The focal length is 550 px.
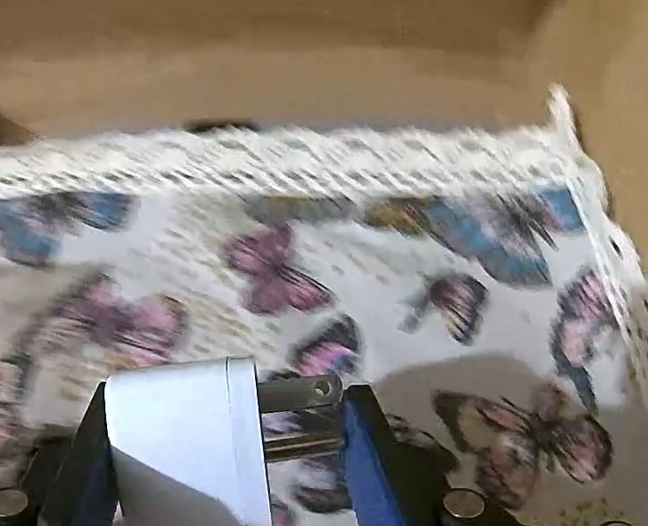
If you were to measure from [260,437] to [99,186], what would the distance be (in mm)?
223

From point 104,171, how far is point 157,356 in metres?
0.12

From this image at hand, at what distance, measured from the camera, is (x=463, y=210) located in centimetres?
27.4

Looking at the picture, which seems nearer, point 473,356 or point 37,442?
point 37,442

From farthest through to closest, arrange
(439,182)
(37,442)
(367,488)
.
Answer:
1. (439,182)
2. (37,442)
3. (367,488)

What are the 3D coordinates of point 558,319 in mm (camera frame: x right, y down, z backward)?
(108, 25, -235)

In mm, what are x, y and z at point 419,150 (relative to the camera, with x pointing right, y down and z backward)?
(52, -59, -285)

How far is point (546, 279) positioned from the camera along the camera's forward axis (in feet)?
0.82

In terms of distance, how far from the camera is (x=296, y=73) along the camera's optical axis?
0.34m

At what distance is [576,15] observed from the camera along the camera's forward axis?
0.818 ft

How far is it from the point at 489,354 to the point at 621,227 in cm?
8.8

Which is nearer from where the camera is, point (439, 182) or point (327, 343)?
point (327, 343)

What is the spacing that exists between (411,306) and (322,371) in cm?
5.1

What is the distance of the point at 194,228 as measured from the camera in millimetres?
263

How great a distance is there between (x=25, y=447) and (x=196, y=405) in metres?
0.14

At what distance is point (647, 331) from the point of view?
20.0 centimetres

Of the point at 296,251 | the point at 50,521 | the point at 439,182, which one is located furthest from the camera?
the point at 439,182

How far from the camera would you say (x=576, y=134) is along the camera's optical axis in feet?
0.87

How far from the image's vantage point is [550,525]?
172 millimetres

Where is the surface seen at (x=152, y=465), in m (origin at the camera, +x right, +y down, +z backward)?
(-0.030, 0.037, -0.090)

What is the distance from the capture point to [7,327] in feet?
0.71

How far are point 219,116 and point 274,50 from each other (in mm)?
59
